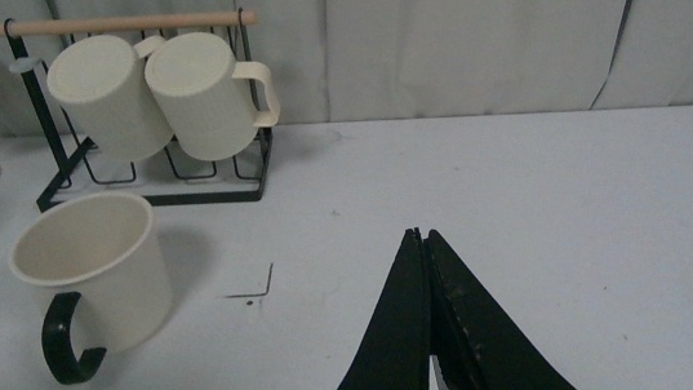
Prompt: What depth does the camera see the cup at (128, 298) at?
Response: It's 34.9 cm away.

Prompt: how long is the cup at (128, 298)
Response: 11.8 cm.

